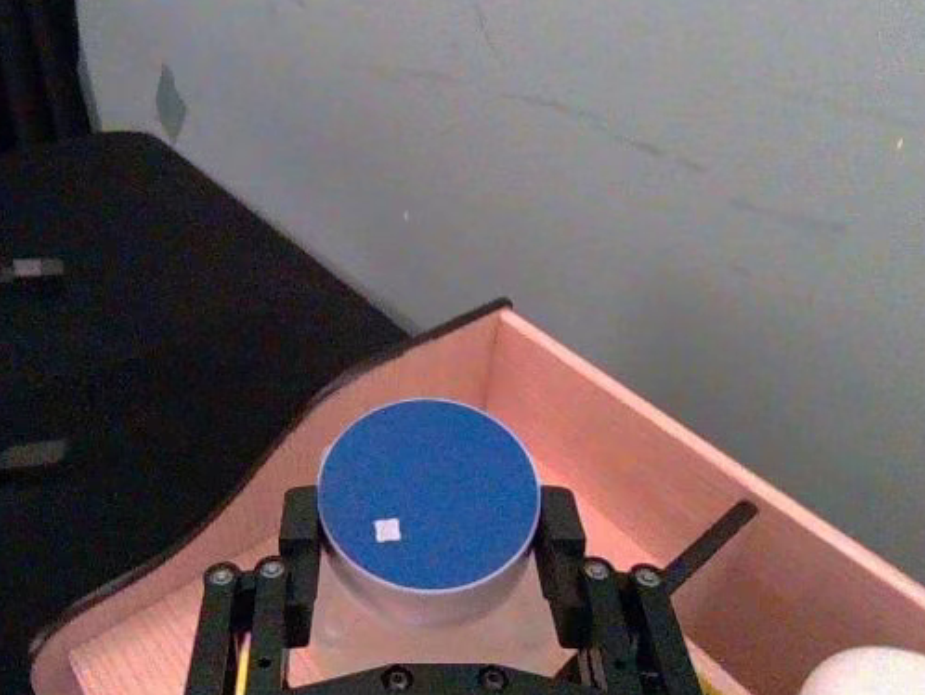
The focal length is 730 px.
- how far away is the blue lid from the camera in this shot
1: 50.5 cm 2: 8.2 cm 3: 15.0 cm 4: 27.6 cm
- 3: 15.0 cm
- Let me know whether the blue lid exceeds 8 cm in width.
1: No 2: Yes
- 1: No
